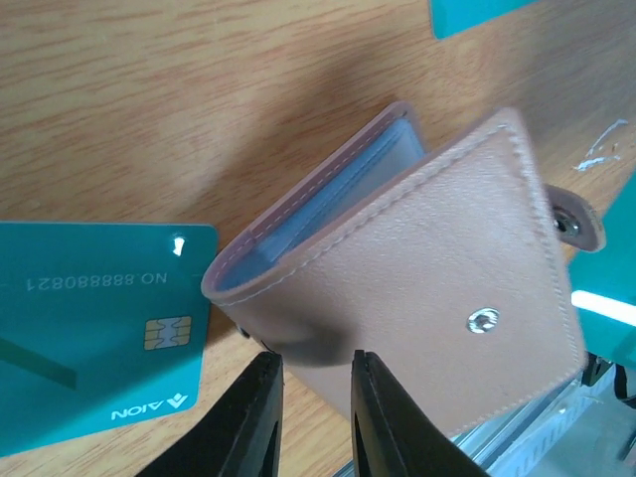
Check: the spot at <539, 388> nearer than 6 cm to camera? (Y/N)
N
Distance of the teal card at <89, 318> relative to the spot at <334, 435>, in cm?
10.5 cm
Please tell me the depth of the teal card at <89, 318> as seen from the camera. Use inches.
3.3 in
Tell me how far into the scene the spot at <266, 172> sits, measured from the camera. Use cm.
9.6 cm
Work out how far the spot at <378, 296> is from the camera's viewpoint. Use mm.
91 mm
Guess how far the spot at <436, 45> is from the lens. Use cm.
11.2 cm
